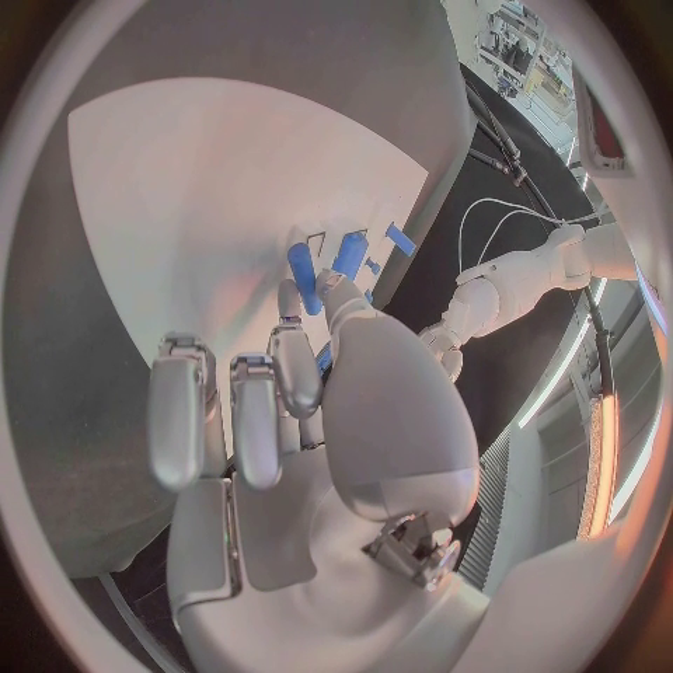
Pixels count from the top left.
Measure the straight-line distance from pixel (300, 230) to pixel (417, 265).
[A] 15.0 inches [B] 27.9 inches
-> B
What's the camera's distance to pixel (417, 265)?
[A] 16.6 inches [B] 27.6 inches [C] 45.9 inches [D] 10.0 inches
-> B
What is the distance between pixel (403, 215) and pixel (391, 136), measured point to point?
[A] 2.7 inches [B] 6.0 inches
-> B
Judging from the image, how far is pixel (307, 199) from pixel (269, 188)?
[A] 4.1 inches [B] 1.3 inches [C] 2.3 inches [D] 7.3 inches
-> B
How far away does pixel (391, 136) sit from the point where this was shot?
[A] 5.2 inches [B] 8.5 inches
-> A
